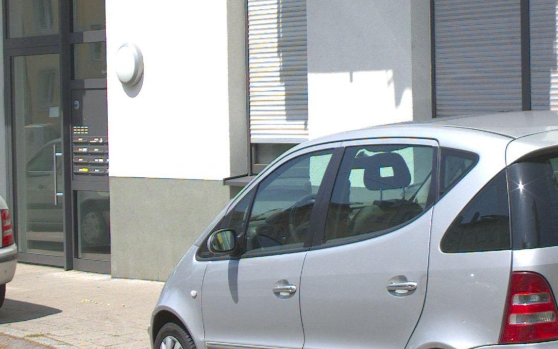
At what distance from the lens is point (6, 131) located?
61.2 feet

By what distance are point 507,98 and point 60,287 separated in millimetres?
5400

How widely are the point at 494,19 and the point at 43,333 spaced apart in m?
4.14

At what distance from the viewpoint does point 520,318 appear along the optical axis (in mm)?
7186

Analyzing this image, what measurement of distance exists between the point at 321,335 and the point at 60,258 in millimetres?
10054

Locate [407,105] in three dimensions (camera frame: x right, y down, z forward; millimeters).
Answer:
(971, -515, 13385)

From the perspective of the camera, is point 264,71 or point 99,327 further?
point 264,71

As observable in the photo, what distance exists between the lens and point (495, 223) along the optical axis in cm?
856

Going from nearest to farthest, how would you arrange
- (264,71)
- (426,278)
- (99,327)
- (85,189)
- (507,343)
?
(507,343) → (426,278) → (99,327) → (264,71) → (85,189)

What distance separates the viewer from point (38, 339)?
1317 cm

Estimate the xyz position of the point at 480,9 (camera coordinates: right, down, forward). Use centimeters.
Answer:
(148, -121, 1303)

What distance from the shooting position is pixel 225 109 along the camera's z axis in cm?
1530

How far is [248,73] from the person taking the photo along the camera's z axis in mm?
15161

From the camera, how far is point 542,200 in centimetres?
887

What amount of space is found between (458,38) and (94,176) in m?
5.42

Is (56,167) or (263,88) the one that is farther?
(56,167)

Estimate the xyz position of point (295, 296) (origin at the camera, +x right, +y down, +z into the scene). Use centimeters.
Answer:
(8, 61, 888)

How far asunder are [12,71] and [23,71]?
0.19m

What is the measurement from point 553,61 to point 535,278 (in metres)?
5.47

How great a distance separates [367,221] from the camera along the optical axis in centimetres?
850

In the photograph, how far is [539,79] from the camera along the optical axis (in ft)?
40.7

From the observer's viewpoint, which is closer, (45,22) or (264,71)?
(264,71)

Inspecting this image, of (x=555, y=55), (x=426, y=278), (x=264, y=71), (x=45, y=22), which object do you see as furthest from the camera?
(x=45, y=22)
